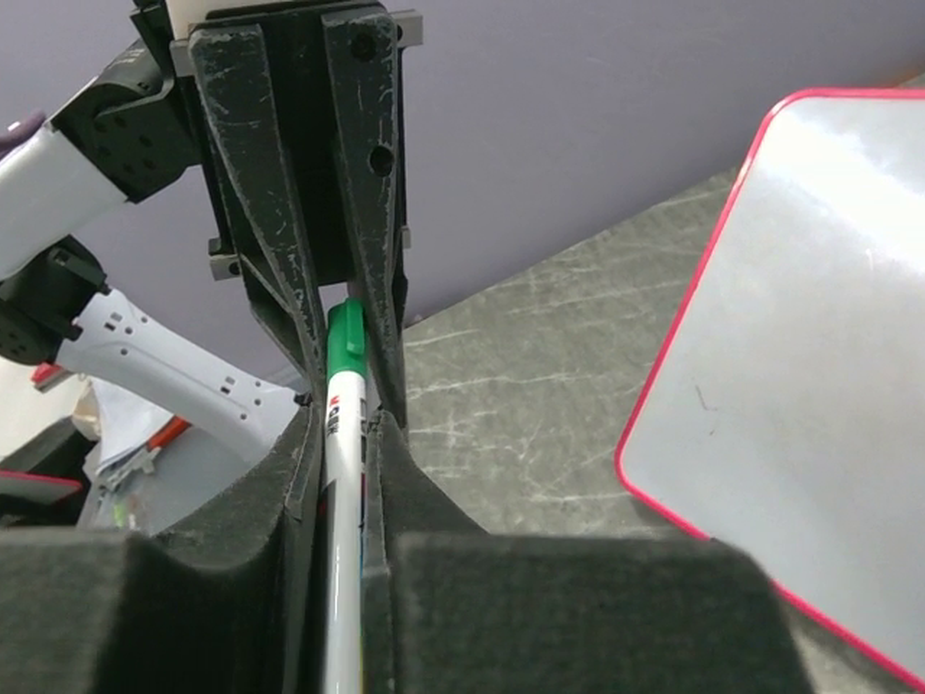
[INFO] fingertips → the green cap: 37 millimeters
